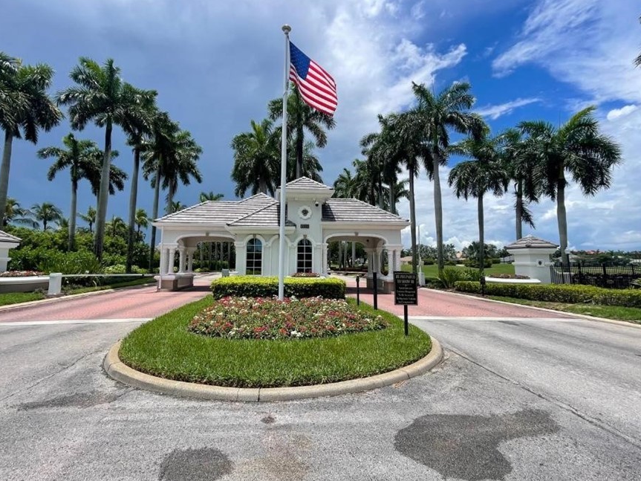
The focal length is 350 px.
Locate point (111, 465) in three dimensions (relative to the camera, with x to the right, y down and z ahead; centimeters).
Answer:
(-200, 214, 333)

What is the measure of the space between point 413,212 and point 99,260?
26.5 metres

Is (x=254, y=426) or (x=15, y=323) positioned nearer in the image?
(x=254, y=426)

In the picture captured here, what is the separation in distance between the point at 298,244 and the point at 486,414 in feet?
55.4

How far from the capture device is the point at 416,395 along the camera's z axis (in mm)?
5203

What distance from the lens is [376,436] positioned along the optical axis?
4030mm

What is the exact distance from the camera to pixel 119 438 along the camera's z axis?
383cm

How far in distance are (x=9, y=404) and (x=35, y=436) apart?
4.37ft

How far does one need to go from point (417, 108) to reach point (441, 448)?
102 feet

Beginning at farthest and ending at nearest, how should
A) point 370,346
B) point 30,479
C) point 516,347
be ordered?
point 516,347, point 370,346, point 30,479

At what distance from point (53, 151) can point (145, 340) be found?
41979mm

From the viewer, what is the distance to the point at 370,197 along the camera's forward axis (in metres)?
45.0

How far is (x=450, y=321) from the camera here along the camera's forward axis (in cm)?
1160

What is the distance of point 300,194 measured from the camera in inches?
814

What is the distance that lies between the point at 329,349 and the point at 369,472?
3440 mm

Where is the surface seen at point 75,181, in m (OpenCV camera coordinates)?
(-29.24, -7.06, 39.86)

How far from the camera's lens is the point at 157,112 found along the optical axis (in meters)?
33.3

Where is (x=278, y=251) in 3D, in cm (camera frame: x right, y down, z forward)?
(-257, 62, 2073)

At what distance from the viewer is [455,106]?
29.7 metres

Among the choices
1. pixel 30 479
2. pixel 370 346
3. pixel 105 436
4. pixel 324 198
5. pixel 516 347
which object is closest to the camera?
pixel 30 479

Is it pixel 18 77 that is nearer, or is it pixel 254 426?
pixel 254 426

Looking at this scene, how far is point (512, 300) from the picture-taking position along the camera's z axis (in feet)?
57.3

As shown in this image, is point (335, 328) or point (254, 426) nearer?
point (254, 426)
